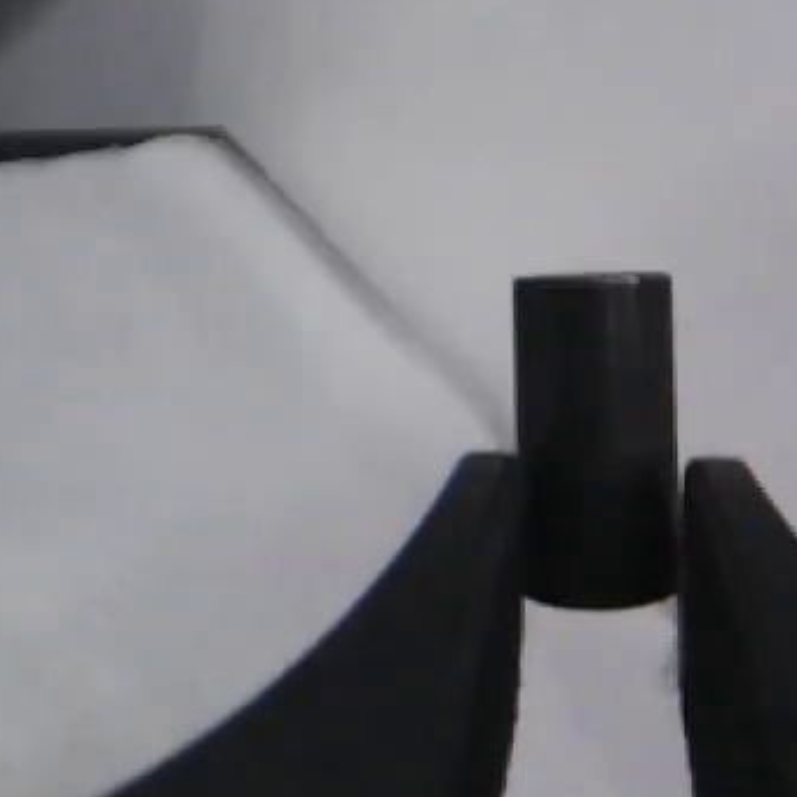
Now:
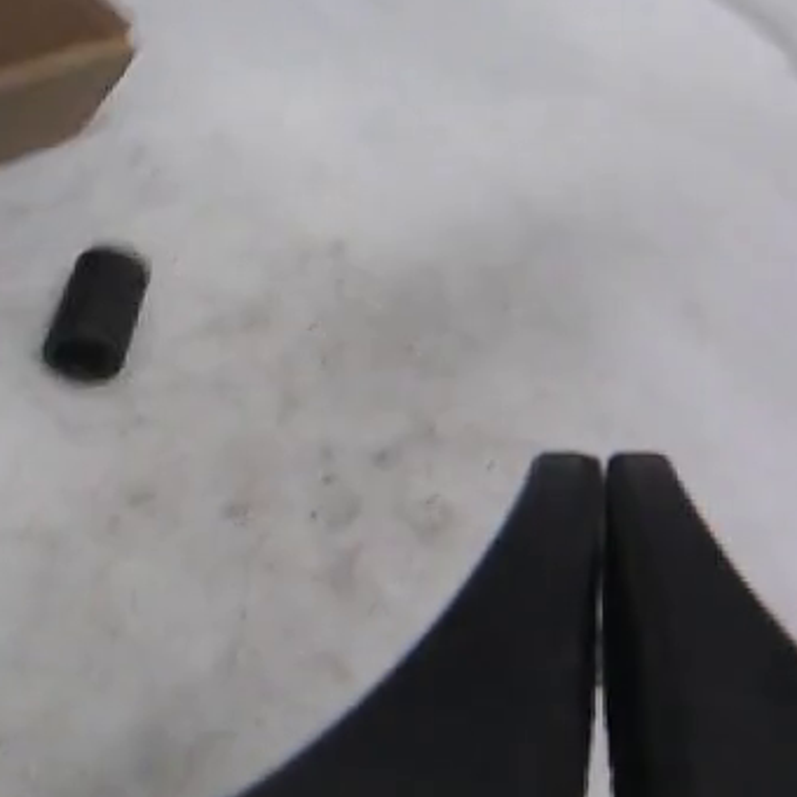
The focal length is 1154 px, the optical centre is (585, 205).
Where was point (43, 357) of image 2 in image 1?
out of view
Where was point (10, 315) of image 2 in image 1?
out of view
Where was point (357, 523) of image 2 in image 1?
out of view
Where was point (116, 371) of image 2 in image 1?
out of view
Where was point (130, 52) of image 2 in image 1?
out of view
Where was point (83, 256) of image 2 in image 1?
out of view
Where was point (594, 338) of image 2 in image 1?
out of view
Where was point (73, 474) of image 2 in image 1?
out of view
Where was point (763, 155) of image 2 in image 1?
hidden
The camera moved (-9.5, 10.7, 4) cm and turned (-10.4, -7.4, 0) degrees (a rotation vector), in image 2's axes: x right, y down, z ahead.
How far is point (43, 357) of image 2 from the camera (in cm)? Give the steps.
Match in image 1: out of view, so can't triangulate
Depth by eye ≈ 27.3 cm
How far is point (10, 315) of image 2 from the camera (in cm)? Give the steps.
Match in image 1: out of view, so can't triangulate
Depth by eye ≈ 27.6 cm
